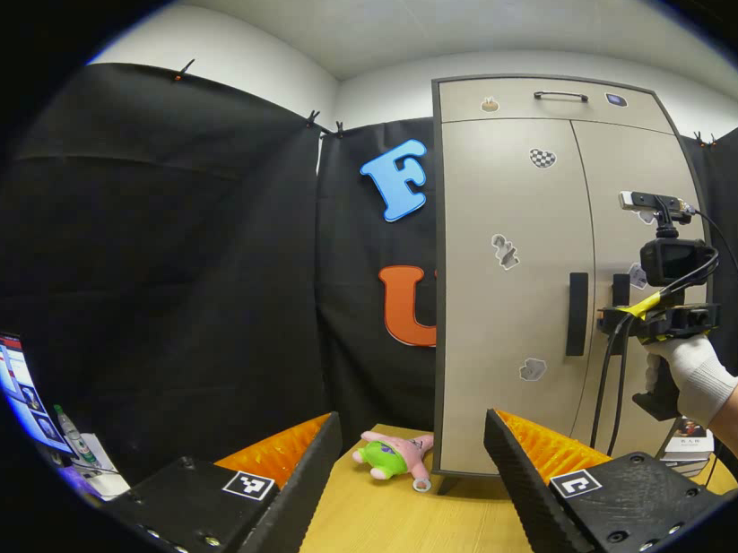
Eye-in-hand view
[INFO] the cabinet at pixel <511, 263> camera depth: 40.6 centimeters
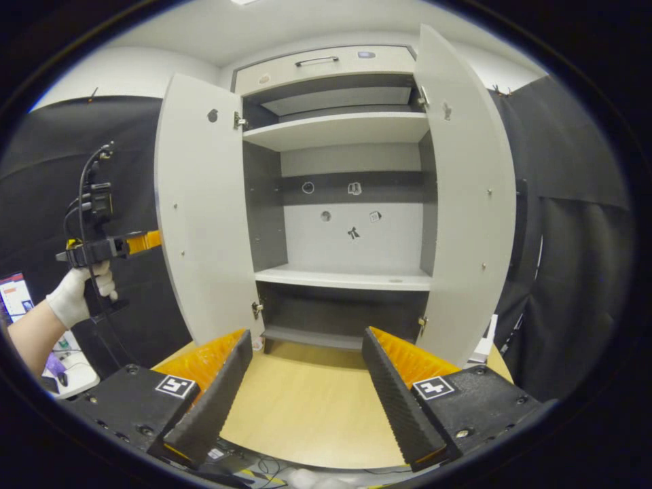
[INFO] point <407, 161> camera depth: 65.0 centimeters
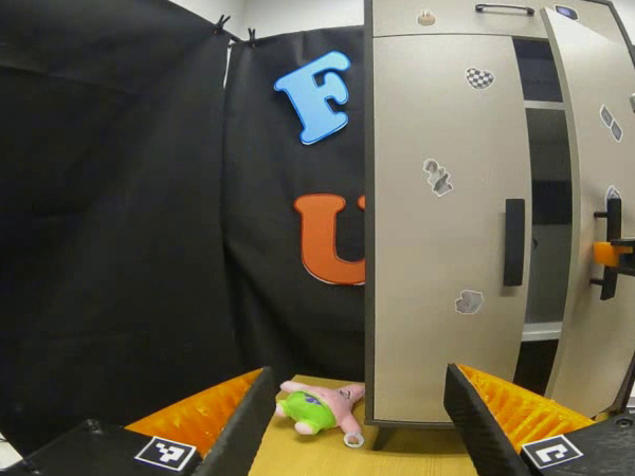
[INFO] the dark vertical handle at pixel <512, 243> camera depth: 42.9 centimeters
